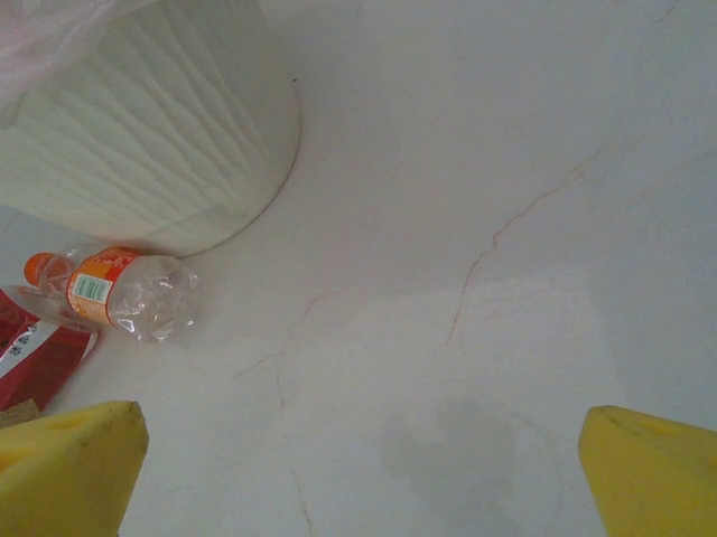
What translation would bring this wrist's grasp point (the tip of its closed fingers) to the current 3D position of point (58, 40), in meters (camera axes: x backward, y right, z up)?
(-0.053, -0.102, 0.111)

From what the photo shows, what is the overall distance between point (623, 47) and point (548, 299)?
8.48 inches

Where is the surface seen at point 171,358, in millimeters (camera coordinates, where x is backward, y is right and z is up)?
(-341, -144, -70)

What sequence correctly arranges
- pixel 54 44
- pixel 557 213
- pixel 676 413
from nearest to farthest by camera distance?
pixel 54 44
pixel 676 413
pixel 557 213

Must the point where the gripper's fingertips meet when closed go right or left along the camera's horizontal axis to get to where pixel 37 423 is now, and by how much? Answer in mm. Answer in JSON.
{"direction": "left", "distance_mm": 60}

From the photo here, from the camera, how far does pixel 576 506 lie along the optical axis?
0.837 ft

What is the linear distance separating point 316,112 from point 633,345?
30.1 cm

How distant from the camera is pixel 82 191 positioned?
9.81 inches

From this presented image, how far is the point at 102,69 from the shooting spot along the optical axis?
195 mm

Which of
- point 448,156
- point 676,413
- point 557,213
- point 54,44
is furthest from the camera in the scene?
point 448,156

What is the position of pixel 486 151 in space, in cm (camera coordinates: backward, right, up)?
(-33.9, 10.1, 9.0)

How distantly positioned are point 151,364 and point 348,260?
0.17 meters

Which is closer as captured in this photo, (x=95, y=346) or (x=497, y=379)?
(x=497, y=379)

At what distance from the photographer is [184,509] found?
0.994 feet

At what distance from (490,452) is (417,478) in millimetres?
49

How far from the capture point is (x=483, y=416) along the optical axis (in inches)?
11.07

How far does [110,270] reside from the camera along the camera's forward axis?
0.31 meters

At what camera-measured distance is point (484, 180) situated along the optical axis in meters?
0.33

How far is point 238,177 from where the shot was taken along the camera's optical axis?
31.3cm

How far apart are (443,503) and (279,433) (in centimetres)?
11.7

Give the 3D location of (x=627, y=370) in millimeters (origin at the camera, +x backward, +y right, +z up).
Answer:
(-271, 169, -64)

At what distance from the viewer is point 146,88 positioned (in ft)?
0.72

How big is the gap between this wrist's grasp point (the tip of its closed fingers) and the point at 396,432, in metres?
0.21

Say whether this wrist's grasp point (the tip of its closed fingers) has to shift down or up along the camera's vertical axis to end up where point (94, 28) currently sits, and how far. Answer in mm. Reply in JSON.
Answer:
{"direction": "up", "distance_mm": 118}

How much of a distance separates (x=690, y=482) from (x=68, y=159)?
0.27m

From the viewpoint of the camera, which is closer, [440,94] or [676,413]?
[676,413]
